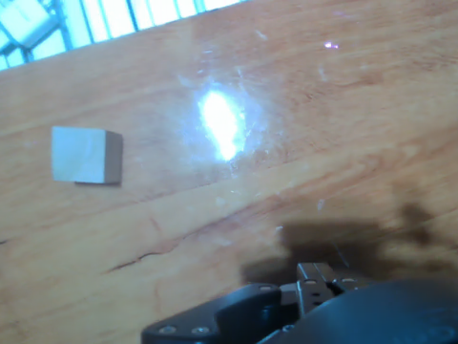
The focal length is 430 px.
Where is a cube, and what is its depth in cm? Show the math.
Pixel: (86, 148)
Opposite edges: (52, 153), (121, 157)
Span in pixels = √((121 − 52)² + (157 − 153)²) = 69 px
Physical span ≈ 6.4 cm
Distance = focal length × physical span / span in pixels = 430 × 6.4 / 69 = 39.9 cm
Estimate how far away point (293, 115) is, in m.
0.437
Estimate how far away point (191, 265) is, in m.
0.441
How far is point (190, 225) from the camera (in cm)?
44.0
